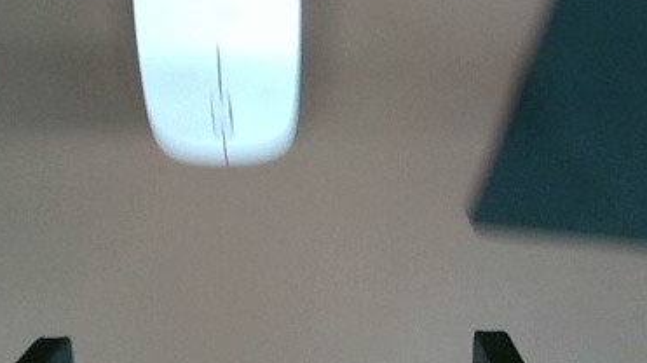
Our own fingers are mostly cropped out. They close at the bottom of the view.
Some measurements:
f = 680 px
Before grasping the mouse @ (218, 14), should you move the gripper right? no
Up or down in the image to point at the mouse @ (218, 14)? up
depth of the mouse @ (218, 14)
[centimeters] 24.9 centimeters
